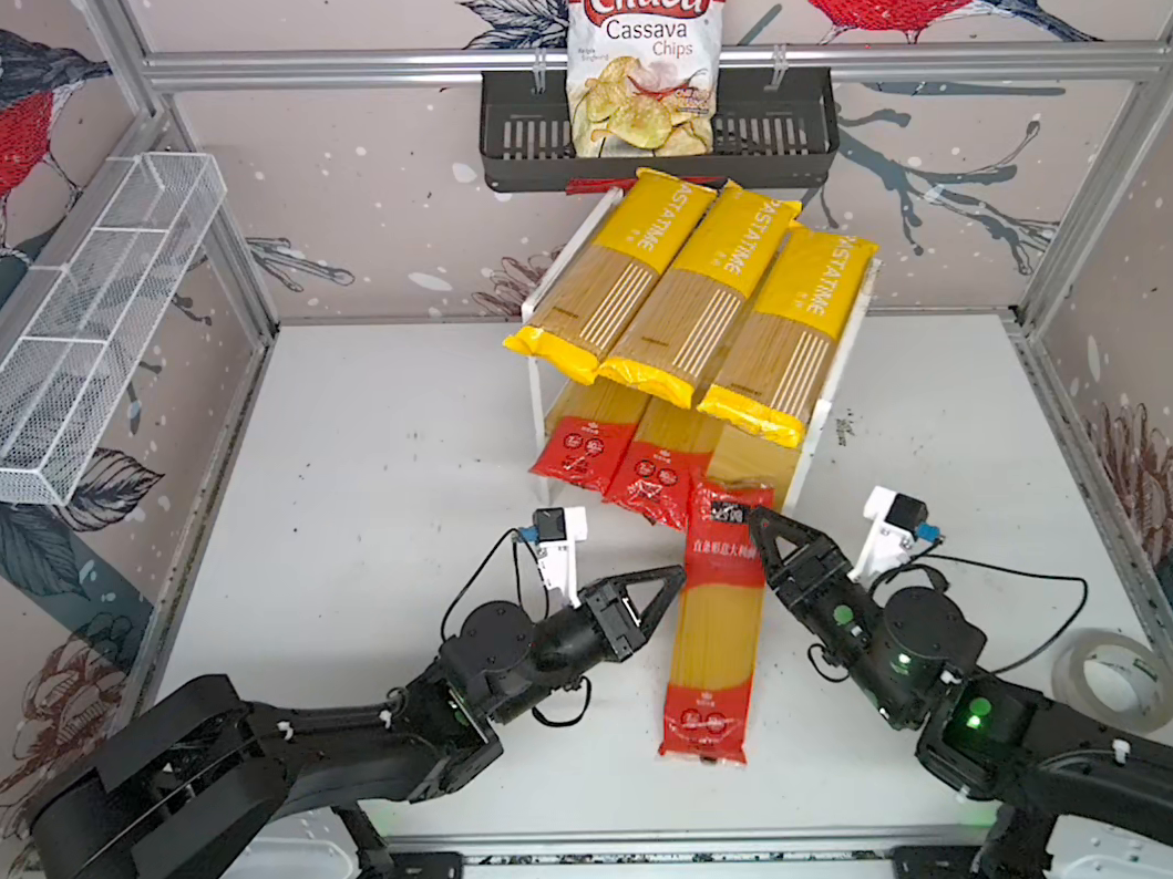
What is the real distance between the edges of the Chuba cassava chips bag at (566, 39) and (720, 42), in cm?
16.7
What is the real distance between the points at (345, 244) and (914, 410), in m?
0.849
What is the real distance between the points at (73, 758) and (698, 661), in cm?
65.6
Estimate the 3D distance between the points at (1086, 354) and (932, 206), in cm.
30.8
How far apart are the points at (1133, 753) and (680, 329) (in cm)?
45.5
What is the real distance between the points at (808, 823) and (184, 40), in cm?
110.1
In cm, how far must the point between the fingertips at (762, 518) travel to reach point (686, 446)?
13.5
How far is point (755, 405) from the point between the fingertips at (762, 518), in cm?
14.0
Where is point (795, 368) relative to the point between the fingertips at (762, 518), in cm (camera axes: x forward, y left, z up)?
-5.9, -1.8, 14.1
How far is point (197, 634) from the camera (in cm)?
92.9
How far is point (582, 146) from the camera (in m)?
0.904
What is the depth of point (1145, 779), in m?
0.519
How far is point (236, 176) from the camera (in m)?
1.074
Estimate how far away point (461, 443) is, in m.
1.103
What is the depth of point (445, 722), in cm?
64.4
